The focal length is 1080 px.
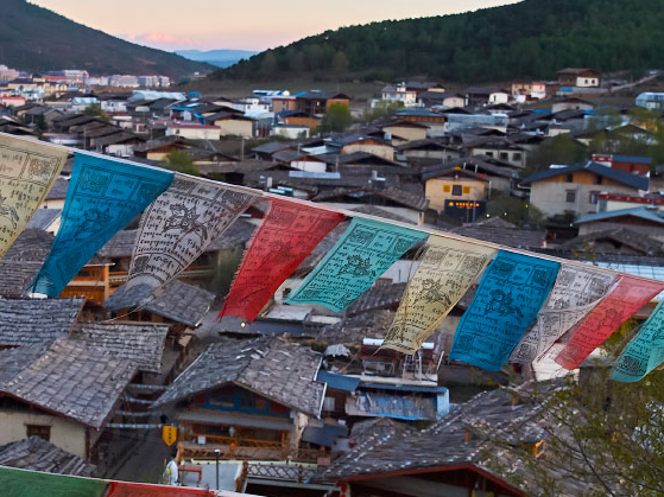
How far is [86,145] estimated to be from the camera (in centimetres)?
5916

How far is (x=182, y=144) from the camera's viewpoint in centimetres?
5774

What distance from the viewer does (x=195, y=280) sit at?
31.6 metres

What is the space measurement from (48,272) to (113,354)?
16172mm

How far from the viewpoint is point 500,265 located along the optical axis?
20.8 ft

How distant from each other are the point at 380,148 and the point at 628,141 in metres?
11.9

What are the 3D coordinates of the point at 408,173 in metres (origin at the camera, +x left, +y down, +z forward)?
(-3.35, -3.36, 49.54)

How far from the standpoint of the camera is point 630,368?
725cm

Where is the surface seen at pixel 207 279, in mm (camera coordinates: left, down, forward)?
(3730, 924, 32023)

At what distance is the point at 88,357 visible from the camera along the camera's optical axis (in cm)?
1986

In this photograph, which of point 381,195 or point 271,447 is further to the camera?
point 381,195

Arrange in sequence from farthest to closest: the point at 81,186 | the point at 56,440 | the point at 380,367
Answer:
the point at 380,367 > the point at 56,440 > the point at 81,186

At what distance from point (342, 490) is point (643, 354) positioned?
26.0ft

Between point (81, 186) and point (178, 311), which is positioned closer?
point (81, 186)

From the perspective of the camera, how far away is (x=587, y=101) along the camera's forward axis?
82436 mm

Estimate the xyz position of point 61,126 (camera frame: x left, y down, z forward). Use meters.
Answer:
(17.26, -7.84, 67.52)

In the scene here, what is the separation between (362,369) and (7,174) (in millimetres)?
17808

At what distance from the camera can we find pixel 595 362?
37.0ft

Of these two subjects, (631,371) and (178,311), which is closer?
(631,371)

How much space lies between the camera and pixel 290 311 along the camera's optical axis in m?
27.3

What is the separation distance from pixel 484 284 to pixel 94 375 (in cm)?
1387

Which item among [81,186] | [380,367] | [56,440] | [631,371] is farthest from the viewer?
[380,367]

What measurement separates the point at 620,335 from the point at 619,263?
19.7 metres
